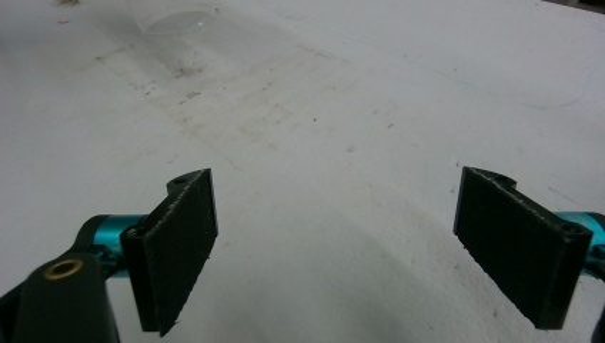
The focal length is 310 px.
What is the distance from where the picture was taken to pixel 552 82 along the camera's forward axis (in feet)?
0.698

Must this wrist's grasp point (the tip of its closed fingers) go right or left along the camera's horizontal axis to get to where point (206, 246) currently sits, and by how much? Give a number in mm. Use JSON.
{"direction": "left", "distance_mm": 37}

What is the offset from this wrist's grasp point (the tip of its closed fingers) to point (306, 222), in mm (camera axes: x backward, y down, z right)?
(-25, 16, -7)

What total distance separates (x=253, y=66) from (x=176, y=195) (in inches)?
6.74

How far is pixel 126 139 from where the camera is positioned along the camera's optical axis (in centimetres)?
17.4

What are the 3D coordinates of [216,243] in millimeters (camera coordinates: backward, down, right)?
(-130, 31, -36)

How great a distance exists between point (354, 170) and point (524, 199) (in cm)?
8.8

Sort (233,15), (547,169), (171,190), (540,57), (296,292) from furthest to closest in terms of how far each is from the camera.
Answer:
1. (233,15)
2. (540,57)
3. (547,169)
4. (296,292)
5. (171,190)

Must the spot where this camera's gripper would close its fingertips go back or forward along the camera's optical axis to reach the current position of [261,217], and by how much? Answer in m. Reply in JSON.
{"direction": "forward", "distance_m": 0.026}

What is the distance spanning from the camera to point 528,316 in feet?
0.232

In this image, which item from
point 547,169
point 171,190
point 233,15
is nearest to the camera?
point 171,190

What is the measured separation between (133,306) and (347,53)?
215mm

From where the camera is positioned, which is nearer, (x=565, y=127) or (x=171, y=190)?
(x=171, y=190)

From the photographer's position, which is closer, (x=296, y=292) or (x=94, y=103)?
(x=296, y=292)

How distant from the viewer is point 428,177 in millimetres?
154

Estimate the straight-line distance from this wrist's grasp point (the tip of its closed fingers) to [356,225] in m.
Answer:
0.033

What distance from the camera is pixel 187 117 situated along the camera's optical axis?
0.187m

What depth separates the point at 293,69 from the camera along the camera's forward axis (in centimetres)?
22.5

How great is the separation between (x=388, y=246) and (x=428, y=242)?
0.057 feet

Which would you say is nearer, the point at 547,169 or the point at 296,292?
the point at 296,292

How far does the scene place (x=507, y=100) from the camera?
19.9 cm

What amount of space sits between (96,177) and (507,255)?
174mm

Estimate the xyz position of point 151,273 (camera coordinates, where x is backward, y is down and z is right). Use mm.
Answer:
(-63, 21, -31)

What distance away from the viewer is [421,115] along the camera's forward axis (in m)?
0.188

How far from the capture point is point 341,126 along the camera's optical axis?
0.181 meters

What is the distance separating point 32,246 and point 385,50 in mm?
248

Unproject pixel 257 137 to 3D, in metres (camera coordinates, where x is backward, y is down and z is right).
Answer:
(-0.175, -0.019, -0.025)
